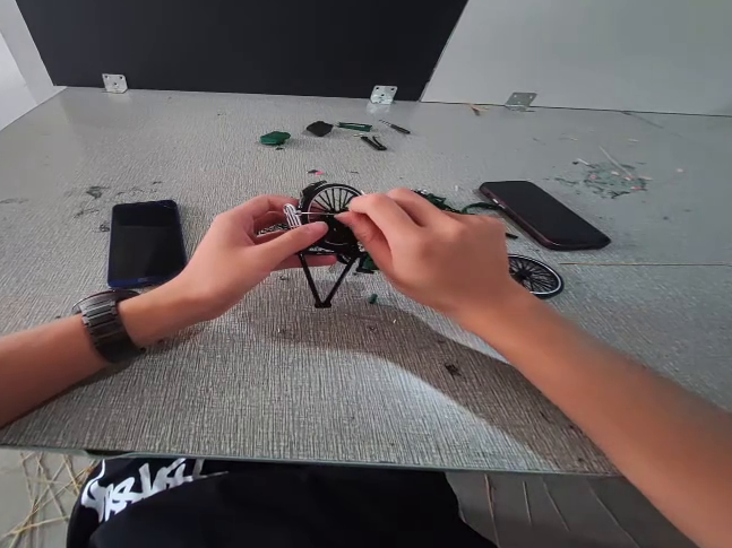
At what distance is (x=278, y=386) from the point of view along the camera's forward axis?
261mm

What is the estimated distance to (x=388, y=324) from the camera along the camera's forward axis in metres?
0.330

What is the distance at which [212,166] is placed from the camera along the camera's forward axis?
1.436ft

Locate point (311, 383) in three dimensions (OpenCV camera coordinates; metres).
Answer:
(-0.042, 0.106, 0.270)

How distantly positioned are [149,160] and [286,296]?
0.346m

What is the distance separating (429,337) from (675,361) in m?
0.198

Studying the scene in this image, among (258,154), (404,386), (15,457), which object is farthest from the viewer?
(15,457)

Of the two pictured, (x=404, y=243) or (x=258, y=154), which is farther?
(x=258, y=154)

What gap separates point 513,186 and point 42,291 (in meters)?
0.578

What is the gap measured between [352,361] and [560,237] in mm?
330

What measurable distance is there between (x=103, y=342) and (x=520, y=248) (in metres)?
0.428

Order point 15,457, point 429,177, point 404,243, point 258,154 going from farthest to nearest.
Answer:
point 15,457 > point 429,177 > point 258,154 > point 404,243

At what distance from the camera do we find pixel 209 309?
0.219 meters

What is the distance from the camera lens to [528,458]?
0.287m

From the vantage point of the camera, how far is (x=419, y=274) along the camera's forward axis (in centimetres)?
25.7

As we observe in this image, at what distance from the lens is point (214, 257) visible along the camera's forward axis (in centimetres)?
22.0

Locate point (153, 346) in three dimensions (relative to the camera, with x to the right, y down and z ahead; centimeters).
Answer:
(-16.3, 7.9, 24.9)

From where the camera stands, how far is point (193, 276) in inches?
8.46

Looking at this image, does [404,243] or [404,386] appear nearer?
[404,243]

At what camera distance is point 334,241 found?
11.56 inches

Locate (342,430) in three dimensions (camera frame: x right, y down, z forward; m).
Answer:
(-0.019, 0.136, 0.255)

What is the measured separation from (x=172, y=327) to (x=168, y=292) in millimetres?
31

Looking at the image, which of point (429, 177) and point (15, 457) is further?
point (15, 457)
